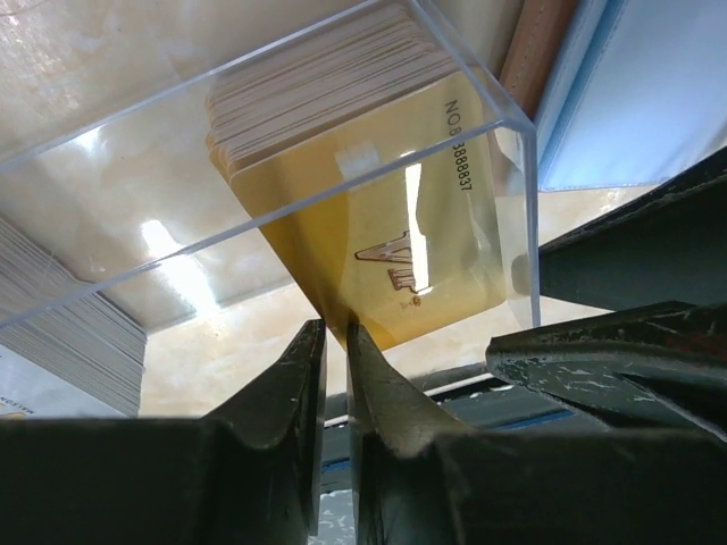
How far back from the lens is pixel 638,181? About 17.9 cm
How far back from the lens is pixel 234,142? About 10.3 cm
How far back from the lens is pixel 228,56? About 12.4 cm
How far back from the lens is pixel 84,177? About 14.0 cm
How far back from the lens is pixel 633,152? About 16.7 cm
How far back from the lens is pixel 119,284? About 17.6 cm
In the actual world, pixel 234,142 is how far from pixel 619,25? About 10.5 cm
